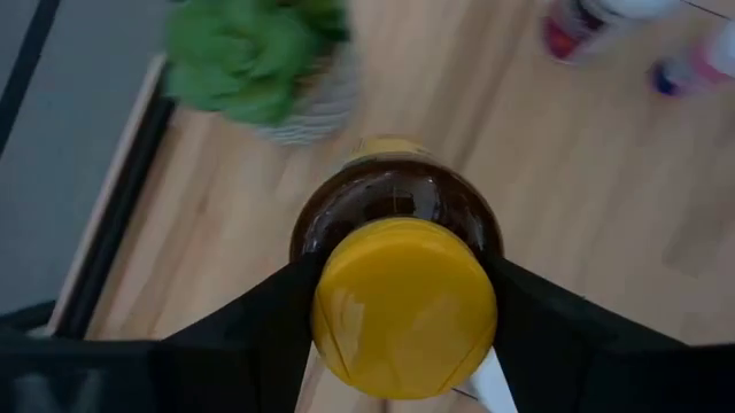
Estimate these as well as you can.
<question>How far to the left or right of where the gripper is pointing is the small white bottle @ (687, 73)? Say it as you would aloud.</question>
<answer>Right: two hundred forty-four millimetres.</answer>
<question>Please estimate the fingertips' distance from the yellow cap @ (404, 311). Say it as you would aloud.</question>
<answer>Twenty-two millimetres.</answer>
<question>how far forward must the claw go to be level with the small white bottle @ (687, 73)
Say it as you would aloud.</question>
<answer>Two hundred nineteen millimetres.</answer>
